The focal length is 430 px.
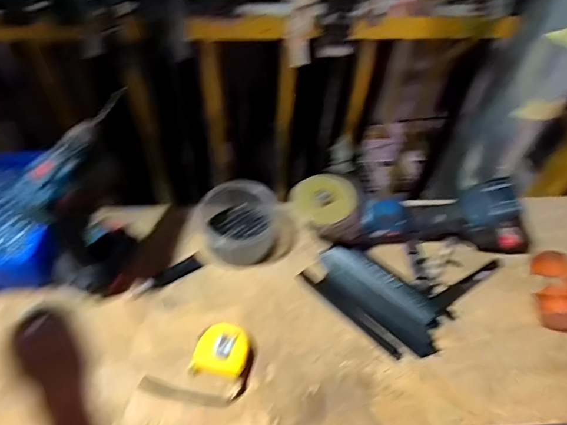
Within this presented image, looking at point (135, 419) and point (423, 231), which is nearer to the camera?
point (135, 419)

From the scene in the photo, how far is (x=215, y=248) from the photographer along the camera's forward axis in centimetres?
68.0

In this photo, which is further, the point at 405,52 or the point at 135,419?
the point at 405,52

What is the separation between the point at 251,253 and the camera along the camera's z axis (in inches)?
27.22

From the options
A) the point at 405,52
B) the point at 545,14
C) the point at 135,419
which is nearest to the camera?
the point at 135,419

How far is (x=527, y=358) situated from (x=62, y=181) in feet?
2.14

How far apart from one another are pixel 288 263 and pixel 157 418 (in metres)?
0.28

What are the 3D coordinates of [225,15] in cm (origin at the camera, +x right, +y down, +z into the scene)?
(-8.6, -29.5, 64.1)

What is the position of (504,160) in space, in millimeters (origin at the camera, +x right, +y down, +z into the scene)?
(381, -89, 738)

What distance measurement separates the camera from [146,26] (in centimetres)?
64.5

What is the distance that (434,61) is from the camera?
162.2 centimetres

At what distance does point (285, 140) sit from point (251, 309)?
41.4cm

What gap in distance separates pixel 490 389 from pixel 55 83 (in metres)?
0.87

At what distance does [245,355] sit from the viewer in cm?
57.5

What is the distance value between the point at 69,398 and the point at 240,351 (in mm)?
220

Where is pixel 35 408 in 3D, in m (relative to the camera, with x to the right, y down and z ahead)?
(-0.307, 0.243, 0.537)

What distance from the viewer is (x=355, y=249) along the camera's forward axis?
2.211 ft

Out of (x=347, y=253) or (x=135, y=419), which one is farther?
(x=347, y=253)

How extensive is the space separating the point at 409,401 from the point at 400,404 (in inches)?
0.50

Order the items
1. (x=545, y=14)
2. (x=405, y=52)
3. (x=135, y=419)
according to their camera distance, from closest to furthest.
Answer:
(x=135, y=419) < (x=545, y=14) < (x=405, y=52)

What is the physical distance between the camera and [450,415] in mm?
555

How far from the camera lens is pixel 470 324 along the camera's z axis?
634 millimetres

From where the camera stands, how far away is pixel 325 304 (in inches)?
25.42
